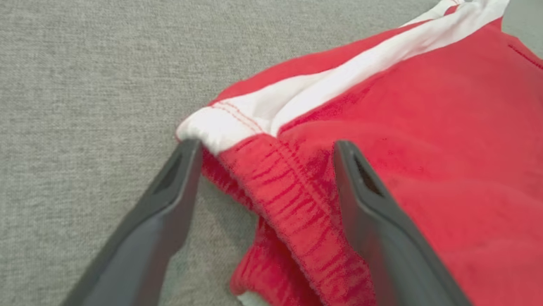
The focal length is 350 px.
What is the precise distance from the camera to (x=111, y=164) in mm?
119

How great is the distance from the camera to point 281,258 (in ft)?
0.366

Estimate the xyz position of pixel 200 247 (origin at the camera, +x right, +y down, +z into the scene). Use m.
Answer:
(-0.024, 0.032, 0.117)

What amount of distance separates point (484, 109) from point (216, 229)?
171 mm

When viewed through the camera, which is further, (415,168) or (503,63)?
(503,63)

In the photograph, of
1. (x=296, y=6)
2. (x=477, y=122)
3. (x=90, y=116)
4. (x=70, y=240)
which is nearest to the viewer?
(x=70, y=240)

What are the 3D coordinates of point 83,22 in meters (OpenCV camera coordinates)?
(-0.085, -0.059, 0.147)

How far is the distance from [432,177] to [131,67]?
136 mm

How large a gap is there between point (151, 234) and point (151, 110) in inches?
2.97

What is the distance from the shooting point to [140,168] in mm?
122

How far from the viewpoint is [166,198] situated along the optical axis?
0.080m

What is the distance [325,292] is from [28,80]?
129mm

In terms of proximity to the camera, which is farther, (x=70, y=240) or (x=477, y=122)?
(x=477, y=122)

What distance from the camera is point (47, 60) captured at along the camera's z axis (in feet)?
0.428

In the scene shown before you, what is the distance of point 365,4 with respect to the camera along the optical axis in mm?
247

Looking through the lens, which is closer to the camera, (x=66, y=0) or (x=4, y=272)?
(x=4, y=272)

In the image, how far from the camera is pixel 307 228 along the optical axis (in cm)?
10.1

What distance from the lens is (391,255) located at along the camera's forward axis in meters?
0.073

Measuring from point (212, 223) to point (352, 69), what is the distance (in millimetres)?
97

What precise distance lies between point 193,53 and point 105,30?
0.040 m

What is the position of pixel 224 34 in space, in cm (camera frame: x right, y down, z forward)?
(-2.4, -6.2, 17.5)

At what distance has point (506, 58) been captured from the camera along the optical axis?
25.1 cm

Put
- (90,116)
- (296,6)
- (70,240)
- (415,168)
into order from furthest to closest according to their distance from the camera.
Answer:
(296,6) → (415,168) → (90,116) → (70,240)
